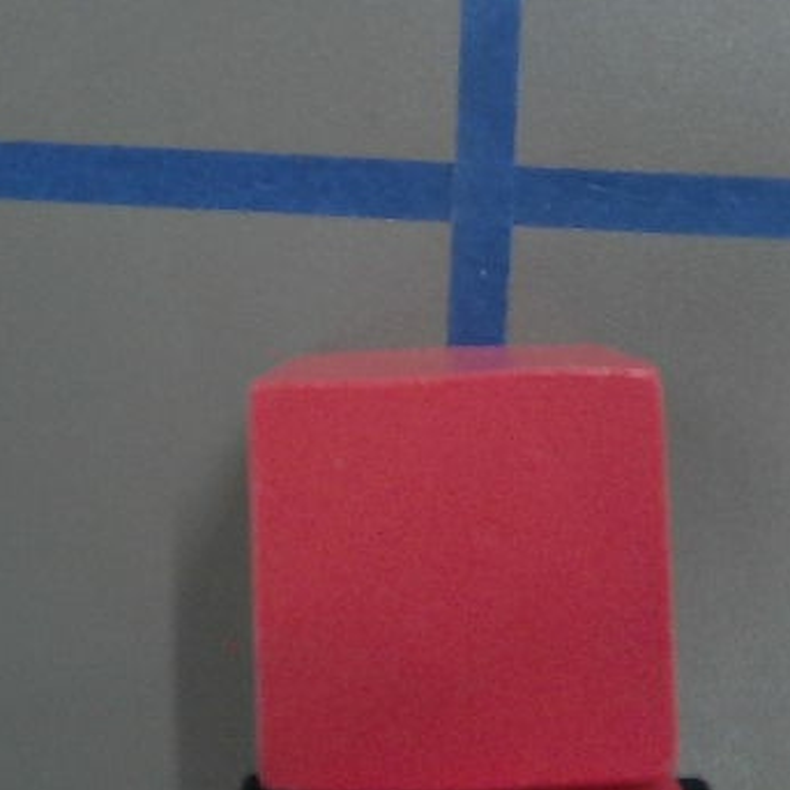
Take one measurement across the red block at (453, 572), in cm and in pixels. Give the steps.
Physical span ≈ 5.0 cm
Edges: (255, 580), (667, 564)
Span in pixels = √((667 - 255)² + (580 - 564)²) = 412 px
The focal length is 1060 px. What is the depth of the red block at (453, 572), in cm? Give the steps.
Depth = focal length × physical span / span in pixels = 1060 × 5.0 / 412 = 12.9 cm
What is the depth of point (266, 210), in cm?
17.9
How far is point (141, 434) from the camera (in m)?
0.179
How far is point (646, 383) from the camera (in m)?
0.128
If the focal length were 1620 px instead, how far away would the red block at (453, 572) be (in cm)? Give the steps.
Depth = focal length × physical span / span in pixels = 1620 × 5.0 / 412 = 19.7 cm
